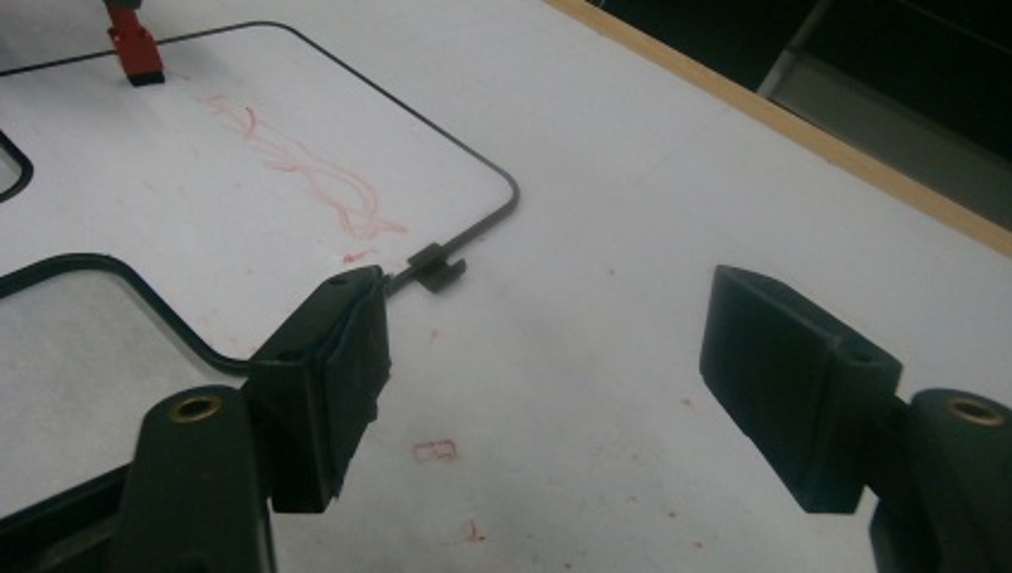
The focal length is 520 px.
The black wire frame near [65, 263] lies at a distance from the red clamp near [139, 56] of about 11.4 centimetres.
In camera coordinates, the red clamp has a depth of 23.5 centimetres.
